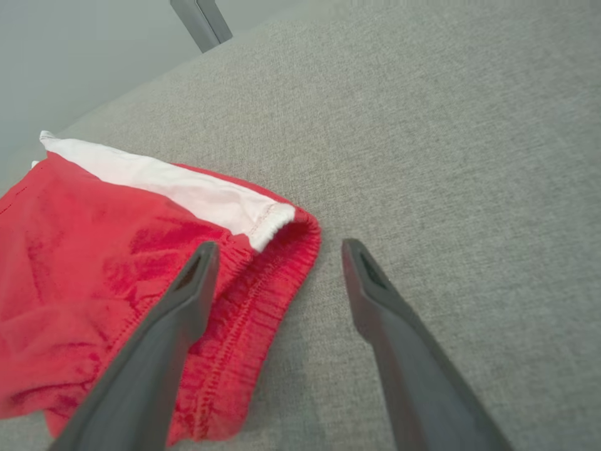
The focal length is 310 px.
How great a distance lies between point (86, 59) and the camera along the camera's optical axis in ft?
1.765

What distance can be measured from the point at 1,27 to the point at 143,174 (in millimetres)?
599

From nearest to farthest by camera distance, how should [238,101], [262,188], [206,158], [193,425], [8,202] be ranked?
[193,425]
[262,188]
[206,158]
[238,101]
[8,202]

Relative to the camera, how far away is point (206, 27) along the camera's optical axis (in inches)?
21.04

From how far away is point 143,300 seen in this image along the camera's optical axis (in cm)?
14.9

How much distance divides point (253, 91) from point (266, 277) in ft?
0.457

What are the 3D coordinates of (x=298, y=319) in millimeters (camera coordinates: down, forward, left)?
(38, 125, 1)

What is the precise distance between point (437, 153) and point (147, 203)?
153 millimetres

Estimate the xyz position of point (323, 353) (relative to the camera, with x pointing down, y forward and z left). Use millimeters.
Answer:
(48, 116, -9)

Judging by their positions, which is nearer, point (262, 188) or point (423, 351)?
point (423, 351)

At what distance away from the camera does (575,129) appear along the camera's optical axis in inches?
4.92

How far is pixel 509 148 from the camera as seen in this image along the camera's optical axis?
130mm

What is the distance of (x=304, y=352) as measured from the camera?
0.118m

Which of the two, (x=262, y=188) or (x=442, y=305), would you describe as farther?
(x=262, y=188)

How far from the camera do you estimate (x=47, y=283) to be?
0.177m

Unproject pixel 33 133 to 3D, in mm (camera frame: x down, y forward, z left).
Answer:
(-216, 645, 618)

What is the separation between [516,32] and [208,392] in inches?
8.62

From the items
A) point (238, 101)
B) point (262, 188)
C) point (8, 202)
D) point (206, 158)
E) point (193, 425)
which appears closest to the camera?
point (193, 425)

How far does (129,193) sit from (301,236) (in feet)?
0.384

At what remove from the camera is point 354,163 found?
0.151m

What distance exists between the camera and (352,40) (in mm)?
201

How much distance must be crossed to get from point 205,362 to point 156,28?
60.9 cm

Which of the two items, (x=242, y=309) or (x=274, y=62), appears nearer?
(x=242, y=309)
